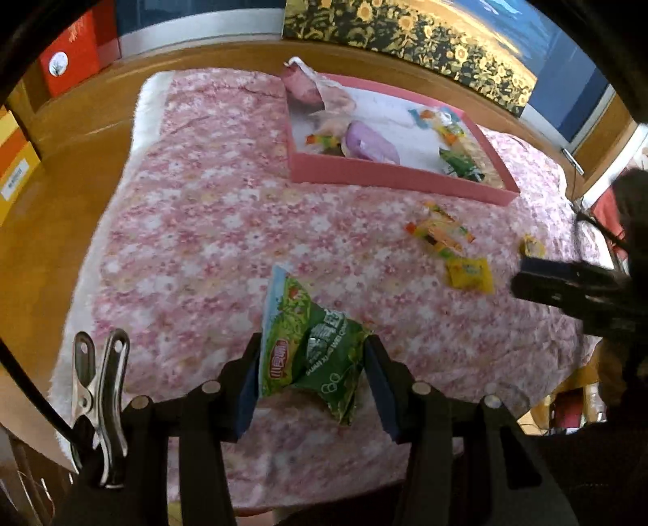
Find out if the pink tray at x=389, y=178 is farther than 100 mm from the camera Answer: Yes.
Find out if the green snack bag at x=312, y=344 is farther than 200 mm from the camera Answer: No.
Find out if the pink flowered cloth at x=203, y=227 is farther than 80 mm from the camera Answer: Yes.
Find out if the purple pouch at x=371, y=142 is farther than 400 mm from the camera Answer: No.
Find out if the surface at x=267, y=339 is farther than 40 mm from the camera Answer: Yes.
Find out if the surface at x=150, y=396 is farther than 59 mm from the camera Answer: Yes.
